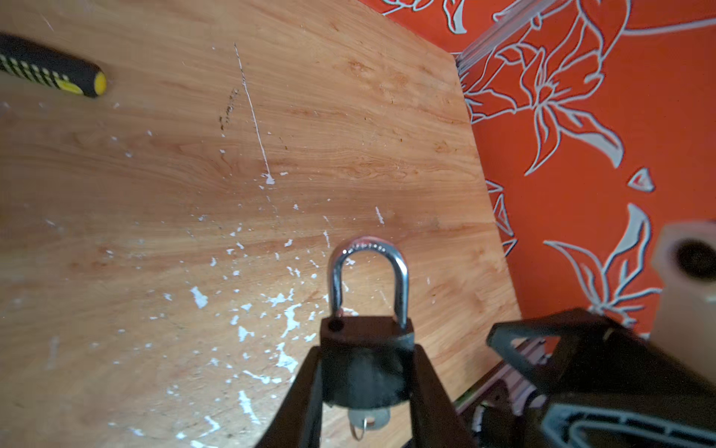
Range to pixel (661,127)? about 18.1 in
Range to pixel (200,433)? about 8.7 in
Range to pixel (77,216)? about 8.2 in
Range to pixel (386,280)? about 15.1 in
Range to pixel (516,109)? about 25.8 in
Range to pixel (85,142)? about 8.7 in
